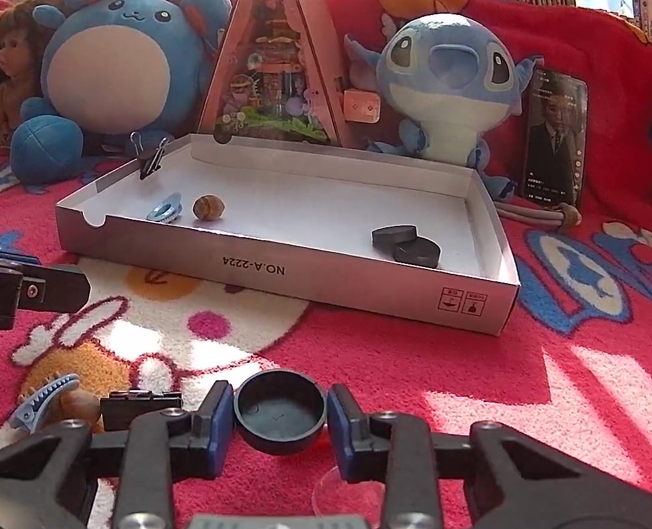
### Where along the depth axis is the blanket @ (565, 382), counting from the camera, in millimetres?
226 mm.

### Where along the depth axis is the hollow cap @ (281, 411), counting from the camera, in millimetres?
150 mm.

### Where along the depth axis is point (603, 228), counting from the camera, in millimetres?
437 mm.

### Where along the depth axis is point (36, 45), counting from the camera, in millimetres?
459 mm.

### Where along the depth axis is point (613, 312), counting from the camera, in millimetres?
291 mm.

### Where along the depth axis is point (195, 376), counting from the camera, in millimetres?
207 mm.

